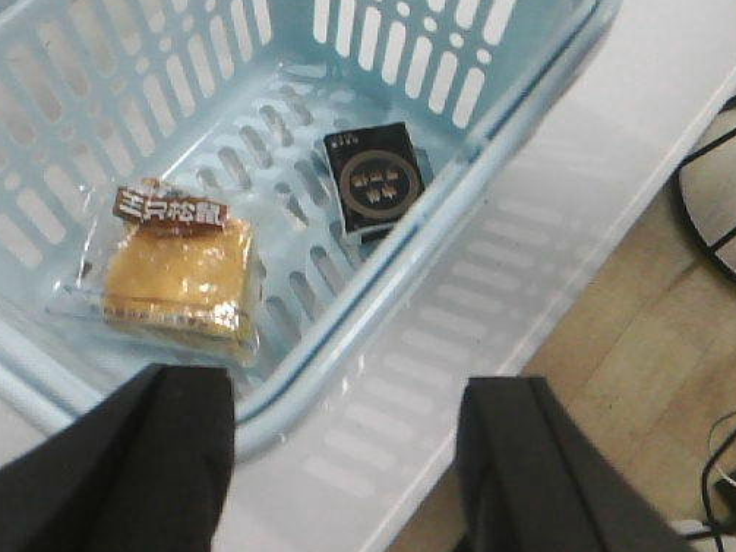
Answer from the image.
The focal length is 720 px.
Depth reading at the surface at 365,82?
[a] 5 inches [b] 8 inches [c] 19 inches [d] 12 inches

c

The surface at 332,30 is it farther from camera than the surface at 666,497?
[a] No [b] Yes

a

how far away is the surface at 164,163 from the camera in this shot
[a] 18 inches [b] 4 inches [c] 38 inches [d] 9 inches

a

